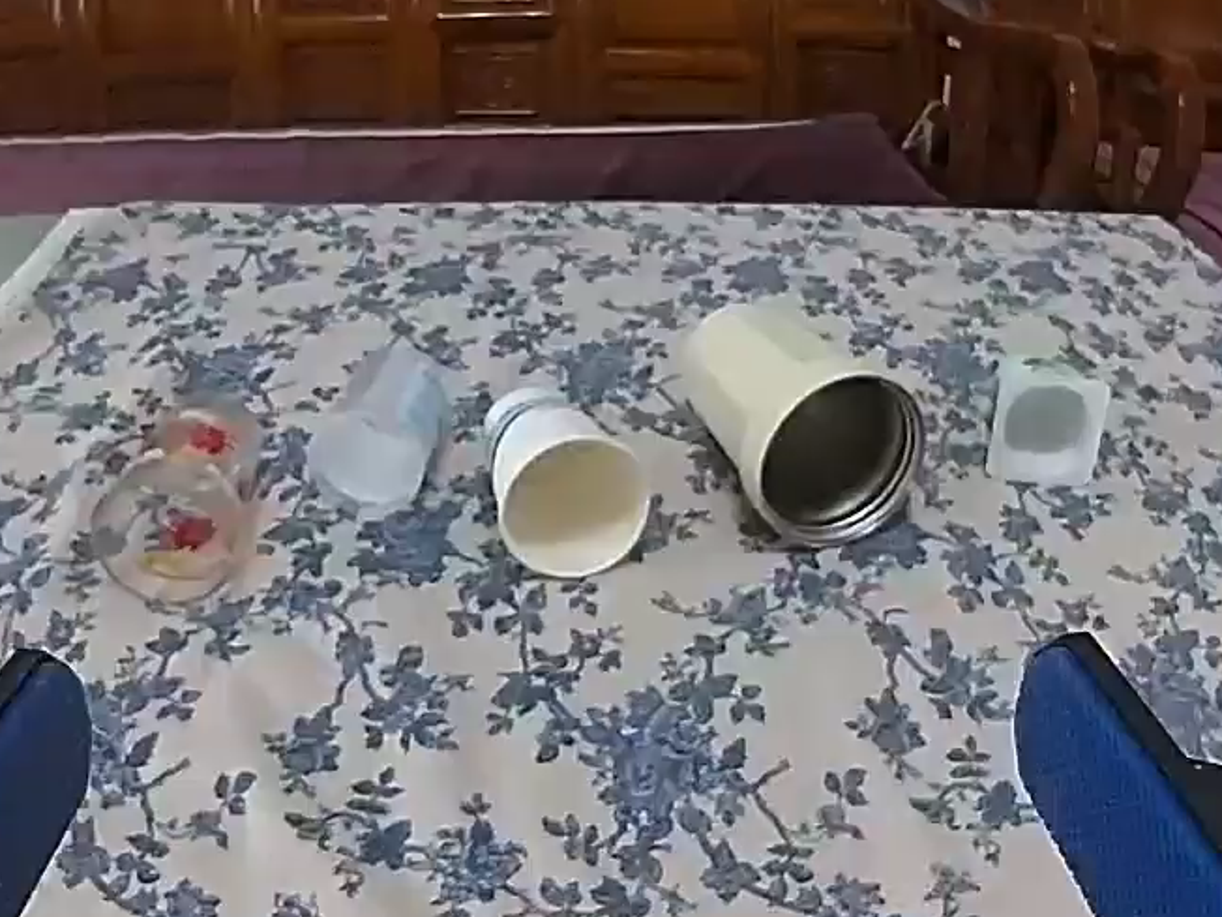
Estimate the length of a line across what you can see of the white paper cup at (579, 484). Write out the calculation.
Actual span ≈ 7.4 cm
Edge pixels: (490, 484), (649, 484)
Apparent span = 649 - 490 = 159 px
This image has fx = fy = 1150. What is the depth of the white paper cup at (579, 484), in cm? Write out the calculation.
Distance = focal length · actual span / apparent span = 1150 · 7.4 / 159 = 53.5 cm
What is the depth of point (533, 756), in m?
0.424
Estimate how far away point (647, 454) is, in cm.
61.8
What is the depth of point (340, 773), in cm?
41.4
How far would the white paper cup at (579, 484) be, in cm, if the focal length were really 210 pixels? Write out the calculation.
Distance = focal length · actual span / apparent span = 210 · 7.4 / 159 = 9.8 cm
